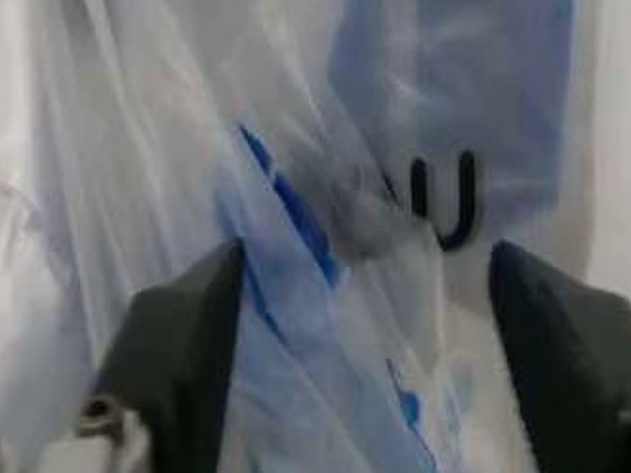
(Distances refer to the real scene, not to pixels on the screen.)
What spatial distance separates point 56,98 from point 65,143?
1.1 centimetres

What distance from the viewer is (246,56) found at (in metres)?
0.219

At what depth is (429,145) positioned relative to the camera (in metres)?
0.228

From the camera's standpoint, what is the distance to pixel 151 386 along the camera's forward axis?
0.097 meters

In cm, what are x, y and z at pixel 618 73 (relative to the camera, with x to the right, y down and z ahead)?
(11.2, -4.5, 23.1)

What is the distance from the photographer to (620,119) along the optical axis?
23.6 centimetres

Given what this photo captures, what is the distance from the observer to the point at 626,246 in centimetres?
25.2

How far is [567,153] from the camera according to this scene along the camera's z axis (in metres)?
0.233

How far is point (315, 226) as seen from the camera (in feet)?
0.762

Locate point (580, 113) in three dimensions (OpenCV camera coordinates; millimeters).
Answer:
(98, -33, 229)

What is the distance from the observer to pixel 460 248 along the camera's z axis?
0.240 m

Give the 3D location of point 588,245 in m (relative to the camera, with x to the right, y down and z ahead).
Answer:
(0.110, 0.003, 0.250)

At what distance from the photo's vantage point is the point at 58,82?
0.669ft
